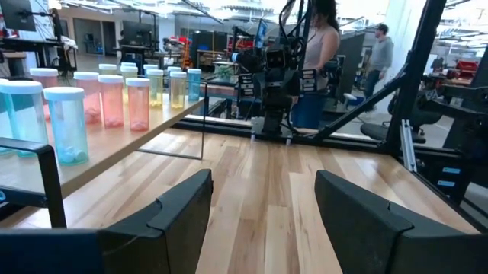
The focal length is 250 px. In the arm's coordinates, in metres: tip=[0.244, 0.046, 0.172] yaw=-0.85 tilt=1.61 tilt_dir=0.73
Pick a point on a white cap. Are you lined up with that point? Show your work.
White cap: pixel (24, 84)
Where the gripper would land if it went straight down: below the image
Error right in the image ≈ -0.195 m
Error up in the image ≈ 0.106 m
Image right, in the arm's axes = (cos(yaw), sin(yaw)) = (cos(-0.85), sin(-0.85)) = (0.660, -0.751)
Image up, in the arm's axes = (-sin(yaw), cos(yaw)) = (0.751, 0.660)
Move = error right × image right + error up × image up = -0.195 × (0.660, -0.751) + 0.106 × (0.751, 0.660) = (-0.049, 0.216) m
Target = tip + move = (0.244, 0.046) + (-0.049, 0.216) = (0.195, 0.262) m
Distance to move = √((-0.049)² + 0.216²) = 0.221 m
Lined up (within 0.02 m)? 0.221 ≥ 0.02, so no
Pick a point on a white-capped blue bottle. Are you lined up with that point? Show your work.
White-capped blue bottle: pixel (65, 97)
Where the gripper would land if it went straight down: below the image
Error right in the image ≈ -0.149 m
Error up in the image ≈ 0.087 m
Image right, in the arm's axes = (cos(yaw), sin(yaw)) = (cos(-0.85), sin(-0.85)) = (0.660, -0.751)
Image up, in the arm's axes = (-sin(yaw), cos(yaw)) = (0.751, 0.660)
Move = error right × image right + error up × image up = -0.149 × (0.660, -0.751) + 0.087 × (0.751, 0.660) = (-0.033, 0.169) m
Target = tip + move = (0.244, 0.046) + (-0.033, 0.169) = (0.211, 0.215) m
Distance to move = √((-0.033)² + 0.169²) = 0.172 m
Lined up (within 0.02 m)? 0.172 ≥ 0.02, so no
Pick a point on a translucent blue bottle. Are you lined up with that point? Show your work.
Translucent blue bottle: pixel (194, 94)
Where the gripper would land if it went straight down: below the image
Error right in the image ≈ -0.115 m
Error up in the image ≈ 0.403 m
Image right, in the arm's axes = (cos(yaw), sin(yaw)) = (cos(-0.85), sin(-0.85)) = (0.660, -0.751)
Image up, in the arm's axes = (-sin(yaw), cos(yaw)) = (0.751, 0.660)
Move = error right × image right + error up × image up = -0.115 × (0.660, -0.751) + 0.403 × (0.751, 0.660) = (0.227, 0.352) m
Target = tip + move = (0.244, 0.046) + (0.227, 0.352) = (0.471, 0.398) m
Distance to move = √(0.227² + 0.352²) = 0.419 m
Lined up (within 0.02 m)? 0.419 ≥ 0.02, so no
